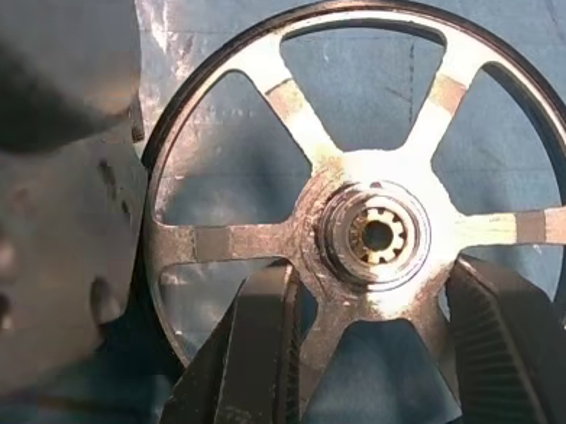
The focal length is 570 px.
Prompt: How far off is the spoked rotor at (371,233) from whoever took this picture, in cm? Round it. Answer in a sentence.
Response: The z-distance from the camera to the spoked rotor at (371,233) is 10 cm.

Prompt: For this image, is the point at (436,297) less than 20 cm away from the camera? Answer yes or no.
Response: yes

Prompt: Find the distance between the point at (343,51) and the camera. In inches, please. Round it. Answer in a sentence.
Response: The camera is separated from the point at (343,51) by 6 in.

